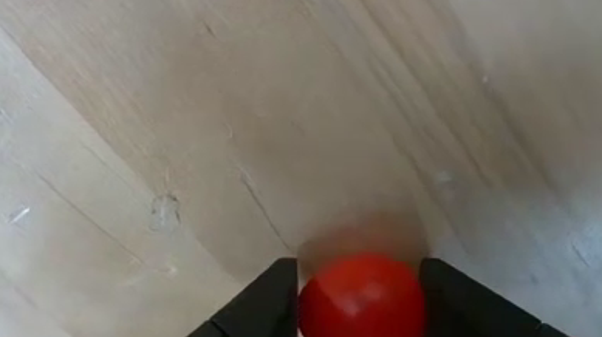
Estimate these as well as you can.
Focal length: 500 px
**How far from the tips of my gripper is the small round red toy fruit at column 361, row 316? Use a full sentence.**
From the end effector fingertips to the small round red toy fruit at column 361, row 316 it is 0.7 inches.

